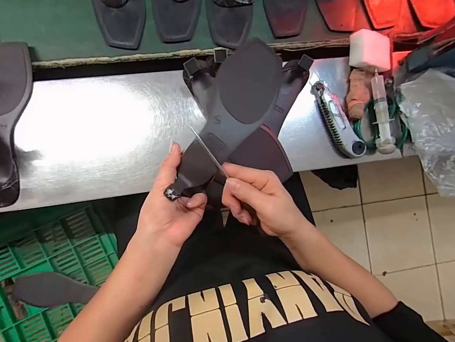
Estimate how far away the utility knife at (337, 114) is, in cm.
39.7
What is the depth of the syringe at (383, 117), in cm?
39.6
